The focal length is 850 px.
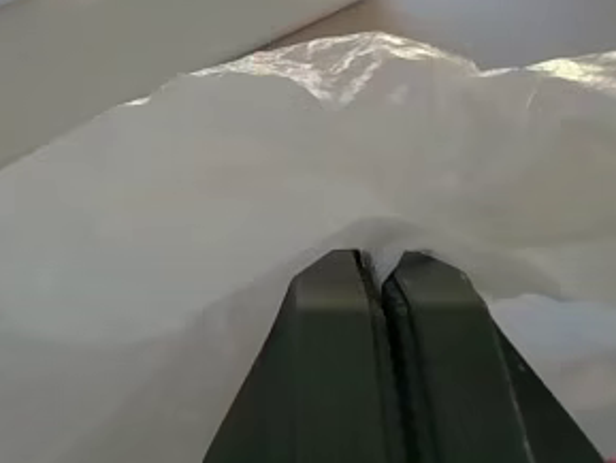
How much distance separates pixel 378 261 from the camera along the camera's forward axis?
0.093 m

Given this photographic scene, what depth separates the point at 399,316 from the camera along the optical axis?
78 millimetres

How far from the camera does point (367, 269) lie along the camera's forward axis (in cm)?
9.0

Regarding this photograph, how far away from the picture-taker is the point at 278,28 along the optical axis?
0.435 meters

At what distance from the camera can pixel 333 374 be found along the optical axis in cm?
6.9

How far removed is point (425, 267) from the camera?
0.288 ft

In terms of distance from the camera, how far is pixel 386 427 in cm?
6.6

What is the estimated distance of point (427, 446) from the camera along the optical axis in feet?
0.211

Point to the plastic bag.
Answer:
(35, 406)
